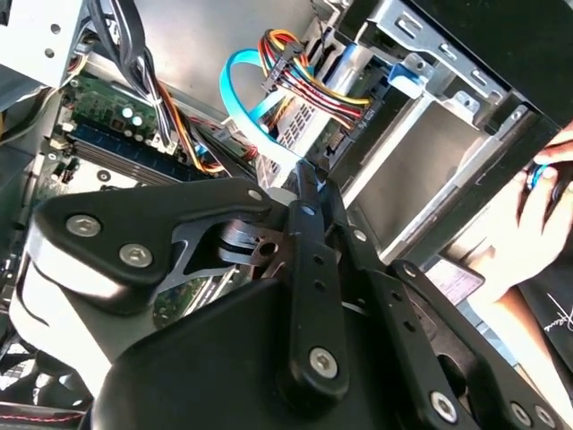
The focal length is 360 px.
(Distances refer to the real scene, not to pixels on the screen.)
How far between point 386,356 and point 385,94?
13.9 cm

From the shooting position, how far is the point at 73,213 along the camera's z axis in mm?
73

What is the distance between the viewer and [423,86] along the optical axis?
0.572 ft

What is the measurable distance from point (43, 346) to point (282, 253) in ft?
0.192

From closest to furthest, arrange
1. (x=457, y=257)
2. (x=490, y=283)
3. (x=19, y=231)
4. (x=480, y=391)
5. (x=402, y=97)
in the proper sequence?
1. (x=480, y=391)
2. (x=402, y=97)
3. (x=19, y=231)
4. (x=457, y=257)
5. (x=490, y=283)

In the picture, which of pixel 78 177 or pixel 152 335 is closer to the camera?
pixel 152 335

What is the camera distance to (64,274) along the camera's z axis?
6.8 centimetres

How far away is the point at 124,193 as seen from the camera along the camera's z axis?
0.281 feet

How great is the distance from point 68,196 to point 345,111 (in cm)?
13.1

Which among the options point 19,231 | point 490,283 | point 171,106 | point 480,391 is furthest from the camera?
point 490,283

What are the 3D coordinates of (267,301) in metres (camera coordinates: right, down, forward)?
(-0.004, 0.020, 0.081)

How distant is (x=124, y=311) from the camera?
0.070 metres

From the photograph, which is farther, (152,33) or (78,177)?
(78,177)

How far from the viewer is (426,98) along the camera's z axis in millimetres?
181

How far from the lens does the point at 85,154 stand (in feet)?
0.992

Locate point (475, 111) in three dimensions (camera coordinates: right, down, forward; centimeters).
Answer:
(9.9, -5.3, 18.3)

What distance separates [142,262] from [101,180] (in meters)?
0.298

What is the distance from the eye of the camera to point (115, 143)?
29.3 centimetres

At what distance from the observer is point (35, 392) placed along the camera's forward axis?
0.972ft

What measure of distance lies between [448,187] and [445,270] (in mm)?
320

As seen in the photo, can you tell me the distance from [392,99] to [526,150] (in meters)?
0.076

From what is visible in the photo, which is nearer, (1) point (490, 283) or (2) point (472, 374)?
(2) point (472, 374)

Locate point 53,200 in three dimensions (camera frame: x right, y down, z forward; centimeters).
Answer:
(-4.9, -0.3, 7.4)
